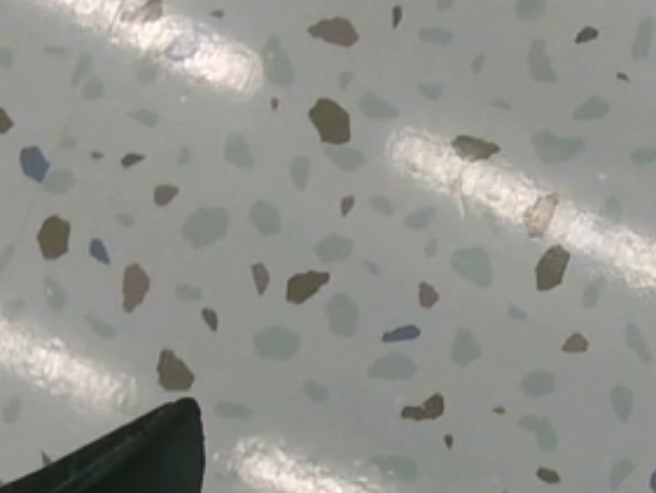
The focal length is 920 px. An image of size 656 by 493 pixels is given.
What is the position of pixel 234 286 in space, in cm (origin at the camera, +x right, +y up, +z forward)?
(-3.9, -1.8, 40.6)

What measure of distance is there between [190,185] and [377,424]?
0.425ft

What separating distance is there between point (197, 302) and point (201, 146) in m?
0.07

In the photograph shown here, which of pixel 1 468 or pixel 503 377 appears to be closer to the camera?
pixel 503 377

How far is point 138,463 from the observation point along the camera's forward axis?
12.3 cm

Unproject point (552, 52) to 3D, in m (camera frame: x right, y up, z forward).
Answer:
(0.095, 0.082, 0.385)

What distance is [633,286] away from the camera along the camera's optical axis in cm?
37.8

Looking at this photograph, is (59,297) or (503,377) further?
(59,297)

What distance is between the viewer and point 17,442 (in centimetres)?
42.0

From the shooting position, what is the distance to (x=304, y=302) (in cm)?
40.1

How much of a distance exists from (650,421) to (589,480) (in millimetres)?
36

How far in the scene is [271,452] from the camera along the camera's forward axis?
402mm

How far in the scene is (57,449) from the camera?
418 millimetres

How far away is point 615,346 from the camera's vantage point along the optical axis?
37.9 centimetres

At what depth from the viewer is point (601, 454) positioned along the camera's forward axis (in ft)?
1.24

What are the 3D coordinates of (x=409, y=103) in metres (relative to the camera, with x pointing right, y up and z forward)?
(0.035, 0.060, 0.395)

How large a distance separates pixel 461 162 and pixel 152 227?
135 millimetres

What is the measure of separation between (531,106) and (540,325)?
93 mm

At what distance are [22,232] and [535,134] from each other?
22.5 centimetres

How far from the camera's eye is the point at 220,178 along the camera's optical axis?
16.04 inches

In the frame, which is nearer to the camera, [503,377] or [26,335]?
[503,377]
